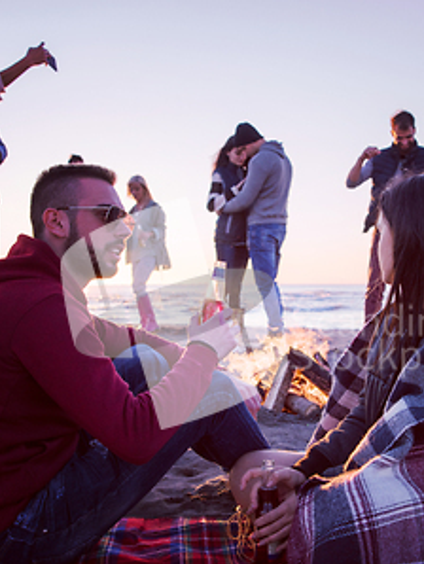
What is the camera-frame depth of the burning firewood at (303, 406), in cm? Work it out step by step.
Edges: (285, 397), (319, 415)
Actual size across the line of sight ~ 33.0 cm
Apparent size = sqrt((319 - 285)**2 + (415 - 397)**2) = 38 px
Focal length ~ 530 px
Depth = focal length * actual size / apparent size = 530 * 33.0 / 38 = 460.3 cm
